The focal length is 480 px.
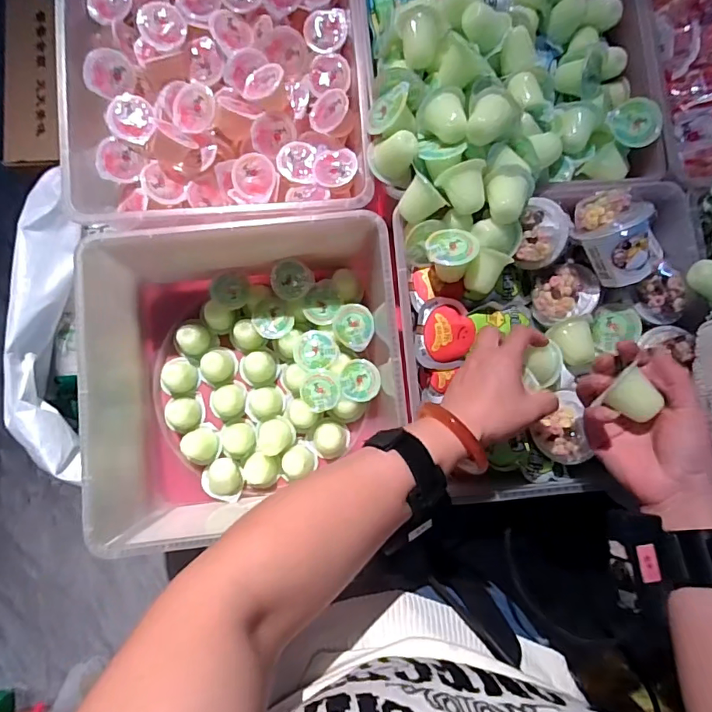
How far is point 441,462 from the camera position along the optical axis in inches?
13.74

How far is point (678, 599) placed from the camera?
33.2cm

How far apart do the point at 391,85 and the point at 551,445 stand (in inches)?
14.82

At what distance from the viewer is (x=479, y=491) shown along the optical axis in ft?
1.48

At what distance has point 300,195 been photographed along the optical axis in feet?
1.74

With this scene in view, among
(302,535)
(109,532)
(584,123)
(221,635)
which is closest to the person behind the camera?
(221,635)

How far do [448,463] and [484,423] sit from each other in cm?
4.9

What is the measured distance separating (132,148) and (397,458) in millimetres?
444

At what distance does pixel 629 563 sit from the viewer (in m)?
0.33

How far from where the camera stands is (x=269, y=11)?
52.8cm

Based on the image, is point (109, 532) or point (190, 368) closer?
point (109, 532)

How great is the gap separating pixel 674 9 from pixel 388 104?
33.8cm

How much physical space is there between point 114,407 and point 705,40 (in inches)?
28.81

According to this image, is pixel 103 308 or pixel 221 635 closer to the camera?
pixel 221 635

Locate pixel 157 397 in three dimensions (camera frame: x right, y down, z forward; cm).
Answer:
(-23.8, 5.0, 57.6)

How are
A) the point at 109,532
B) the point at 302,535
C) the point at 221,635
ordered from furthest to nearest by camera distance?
the point at 109,532
the point at 302,535
the point at 221,635

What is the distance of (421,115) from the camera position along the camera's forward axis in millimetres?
459

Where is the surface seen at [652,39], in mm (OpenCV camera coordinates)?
(311, -332, 504)

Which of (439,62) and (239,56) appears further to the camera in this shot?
(239,56)

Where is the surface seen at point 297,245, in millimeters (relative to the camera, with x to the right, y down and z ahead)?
(-63, -119, 515)

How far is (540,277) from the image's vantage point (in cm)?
50.4

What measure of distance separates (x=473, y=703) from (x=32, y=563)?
4.468 ft

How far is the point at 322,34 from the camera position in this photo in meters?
0.54
